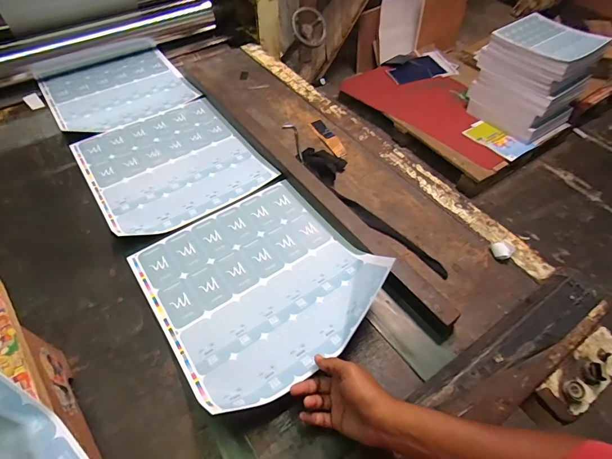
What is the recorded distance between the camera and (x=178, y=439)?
51.4 cm

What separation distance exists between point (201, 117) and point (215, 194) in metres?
0.297

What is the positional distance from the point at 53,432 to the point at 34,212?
1.770ft

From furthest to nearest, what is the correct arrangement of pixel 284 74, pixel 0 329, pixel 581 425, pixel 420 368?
pixel 581 425
pixel 284 74
pixel 420 368
pixel 0 329

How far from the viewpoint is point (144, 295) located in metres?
0.654

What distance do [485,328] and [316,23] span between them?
3.553 feet

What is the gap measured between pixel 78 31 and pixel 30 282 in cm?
85.8

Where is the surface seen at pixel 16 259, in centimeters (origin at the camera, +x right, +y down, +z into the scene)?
(-54.8, 5.6, 70.2)

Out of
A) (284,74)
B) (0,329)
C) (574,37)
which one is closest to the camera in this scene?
(0,329)

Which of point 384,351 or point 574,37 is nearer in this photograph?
point 384,351

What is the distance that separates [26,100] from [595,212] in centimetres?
234.2

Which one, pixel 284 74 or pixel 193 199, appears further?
pixel 284 74

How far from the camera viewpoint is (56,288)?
66.9 cm

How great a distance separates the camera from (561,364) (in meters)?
0.570

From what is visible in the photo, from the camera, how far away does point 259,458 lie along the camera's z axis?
0.504 metres

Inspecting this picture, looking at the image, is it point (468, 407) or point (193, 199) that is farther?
point (193, 199)

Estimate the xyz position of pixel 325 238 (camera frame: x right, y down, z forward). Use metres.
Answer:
(0.039, 0.017, 0.731)

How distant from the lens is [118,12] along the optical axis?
1135mm

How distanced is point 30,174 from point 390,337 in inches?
33.64

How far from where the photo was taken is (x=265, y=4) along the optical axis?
46.30 inches

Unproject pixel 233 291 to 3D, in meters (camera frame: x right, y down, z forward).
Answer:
(-0.128, 0.109, 0.658)

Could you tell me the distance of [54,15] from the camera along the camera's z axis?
40.94 inches

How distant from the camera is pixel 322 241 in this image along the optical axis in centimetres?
72.8
